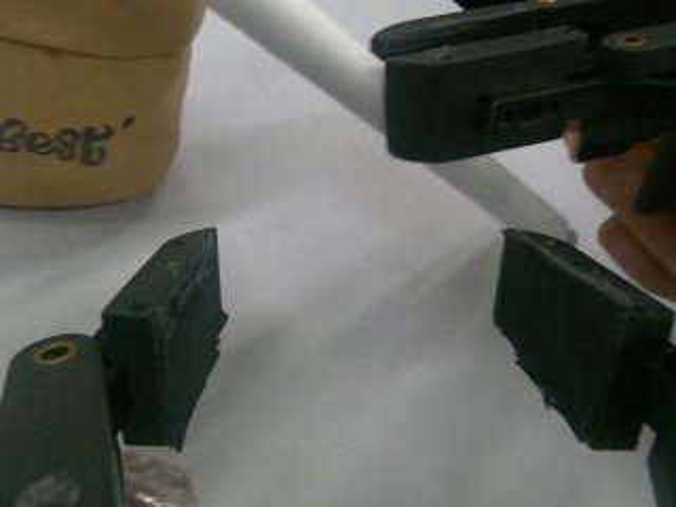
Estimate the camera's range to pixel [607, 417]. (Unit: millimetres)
73 millimetres
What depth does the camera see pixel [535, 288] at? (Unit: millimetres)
87 millimetres
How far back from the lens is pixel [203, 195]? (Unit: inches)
6.6 inches
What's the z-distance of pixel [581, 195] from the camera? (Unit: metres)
0.303 metres
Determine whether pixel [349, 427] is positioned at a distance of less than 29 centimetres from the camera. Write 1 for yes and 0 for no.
1
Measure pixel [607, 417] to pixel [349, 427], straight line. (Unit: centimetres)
8.2 centimetres
